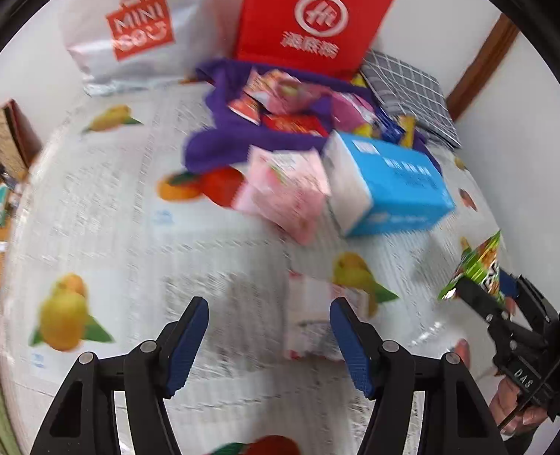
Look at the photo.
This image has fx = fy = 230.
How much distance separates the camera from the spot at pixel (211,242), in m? ~0.175 metres
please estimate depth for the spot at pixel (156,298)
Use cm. ~14.1 centimetres
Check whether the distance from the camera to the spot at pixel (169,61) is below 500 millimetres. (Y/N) Y
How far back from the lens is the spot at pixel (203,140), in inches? ~7.8 inches
